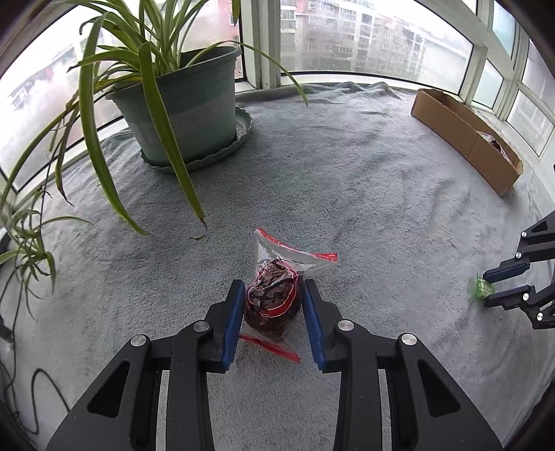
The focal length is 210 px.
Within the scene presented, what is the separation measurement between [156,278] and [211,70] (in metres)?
0.176

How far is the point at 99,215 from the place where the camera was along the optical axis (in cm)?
18.6

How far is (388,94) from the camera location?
0.366 metres

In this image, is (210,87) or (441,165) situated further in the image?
(441,165)

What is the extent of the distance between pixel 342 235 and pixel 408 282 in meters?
0.069

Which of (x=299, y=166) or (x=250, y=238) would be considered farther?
(x=299, y=166)

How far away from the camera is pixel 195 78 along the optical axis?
13.3 centimetres

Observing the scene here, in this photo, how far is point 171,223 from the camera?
17.7 cm

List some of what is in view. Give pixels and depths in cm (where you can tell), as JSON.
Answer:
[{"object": "green pot", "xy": [184, 108], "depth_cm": 15.3}, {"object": "cardboard box", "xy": [468, 139]}, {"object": "clear zip bag", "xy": [278, 295]}]

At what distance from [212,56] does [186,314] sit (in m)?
0.250

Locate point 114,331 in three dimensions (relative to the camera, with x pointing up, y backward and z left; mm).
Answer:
(-80, -122, 127)

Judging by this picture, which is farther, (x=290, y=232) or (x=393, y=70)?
(x=393, y=70)

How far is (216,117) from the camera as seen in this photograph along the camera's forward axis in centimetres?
18.4

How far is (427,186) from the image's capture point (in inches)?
8.02

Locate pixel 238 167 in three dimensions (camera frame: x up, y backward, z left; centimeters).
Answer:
(6.8, -21.6, 3.7)

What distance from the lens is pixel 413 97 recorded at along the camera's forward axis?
0.391 meters

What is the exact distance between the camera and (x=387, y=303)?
5.38 inches

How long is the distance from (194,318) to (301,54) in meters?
0.470
